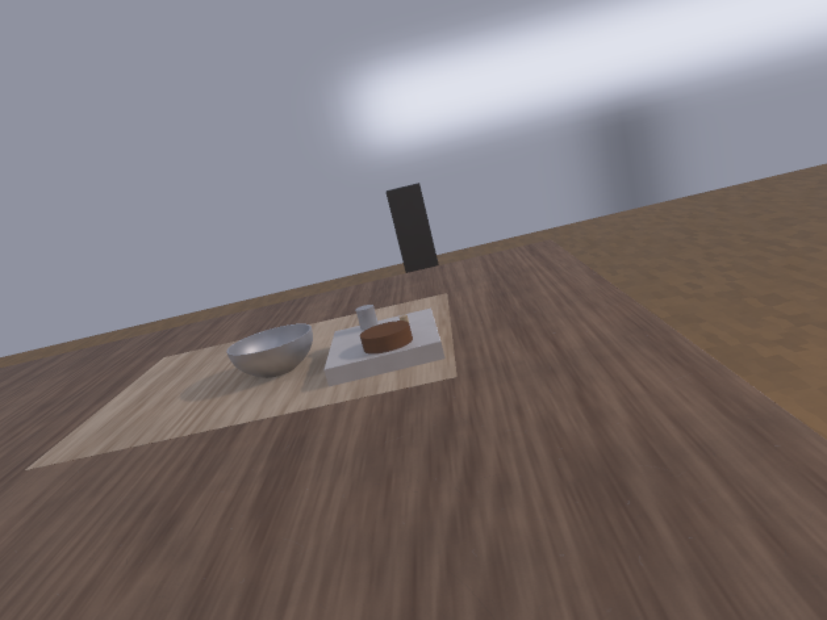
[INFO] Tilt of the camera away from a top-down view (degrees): 76
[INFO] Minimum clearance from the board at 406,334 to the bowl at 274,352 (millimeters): 19
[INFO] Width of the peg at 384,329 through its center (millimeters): 46
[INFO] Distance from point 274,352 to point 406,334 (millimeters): 127
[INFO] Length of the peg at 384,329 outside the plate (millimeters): 14
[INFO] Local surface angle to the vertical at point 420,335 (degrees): 89
